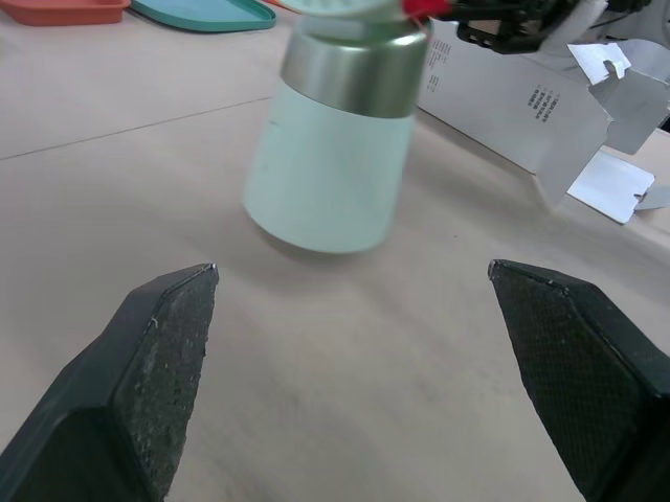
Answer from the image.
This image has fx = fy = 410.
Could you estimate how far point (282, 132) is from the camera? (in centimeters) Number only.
19

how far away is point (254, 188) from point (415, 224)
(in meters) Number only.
0.11

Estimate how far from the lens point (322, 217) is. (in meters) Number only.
0.20

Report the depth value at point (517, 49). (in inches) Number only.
8

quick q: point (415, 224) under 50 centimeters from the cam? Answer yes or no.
Yes.

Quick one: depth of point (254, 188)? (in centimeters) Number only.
21

